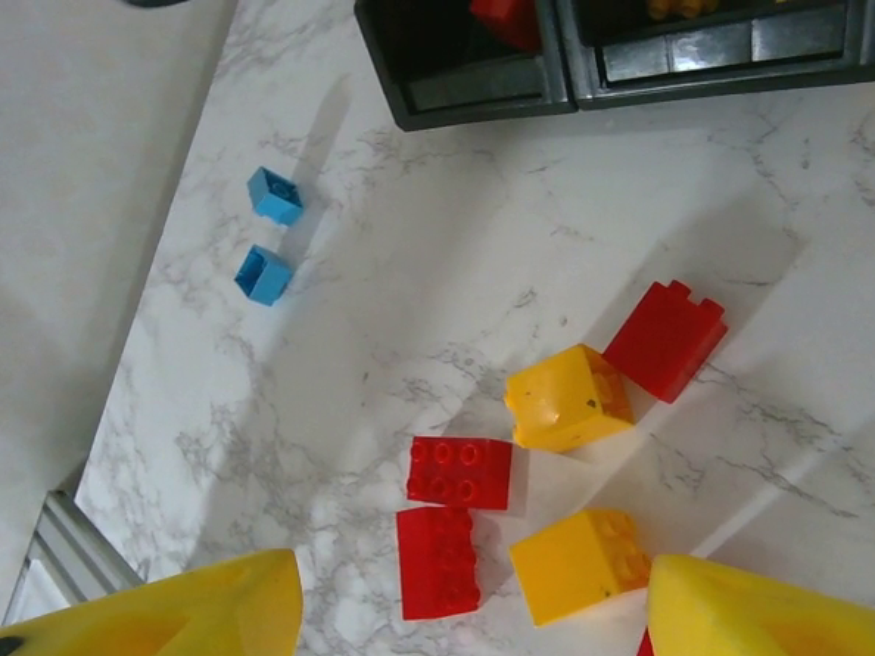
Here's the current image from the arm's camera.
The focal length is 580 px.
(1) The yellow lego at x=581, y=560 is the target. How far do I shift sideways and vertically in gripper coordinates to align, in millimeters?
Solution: Right: 39 millimeters, down: 84 millimeters.
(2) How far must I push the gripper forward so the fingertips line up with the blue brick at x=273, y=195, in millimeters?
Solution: 355 millimeters.
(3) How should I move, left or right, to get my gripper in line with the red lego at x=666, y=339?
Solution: Right.
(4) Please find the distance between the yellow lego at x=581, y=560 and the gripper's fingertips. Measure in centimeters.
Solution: 13.1 centimeters.
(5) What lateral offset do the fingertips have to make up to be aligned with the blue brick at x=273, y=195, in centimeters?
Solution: Left: 14.7 centimeters.
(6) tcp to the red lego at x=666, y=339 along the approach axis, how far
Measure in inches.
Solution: 5.5 inches.
